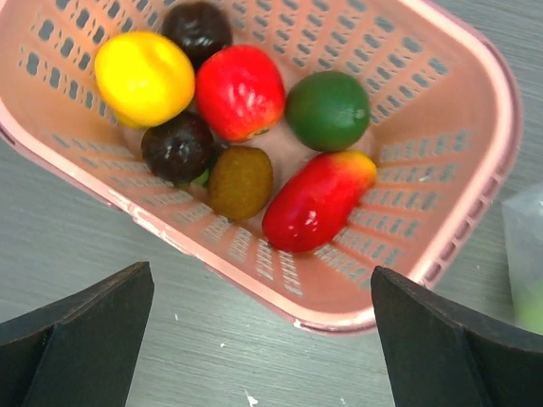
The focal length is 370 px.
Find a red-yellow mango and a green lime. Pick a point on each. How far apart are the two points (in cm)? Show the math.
Red-yellow mango: at (316, 200), depth ≈ 32.3 cm
Green lime: at (328, 110), depth ≈ 29.5 cm
Offset in the image plane ≈ 7.0 cm
Depth offset = 32.3 - 29.5 = 2.8 cm
Straight-line distance = √(offset in the image plane² + depth offset²) = √(7.0² + 2.8²) = 7.5 cm
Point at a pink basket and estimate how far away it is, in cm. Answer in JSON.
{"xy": [408, 266], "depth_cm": 22.1}
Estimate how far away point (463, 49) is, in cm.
21.5
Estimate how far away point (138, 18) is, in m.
0.300
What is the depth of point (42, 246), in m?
0.376
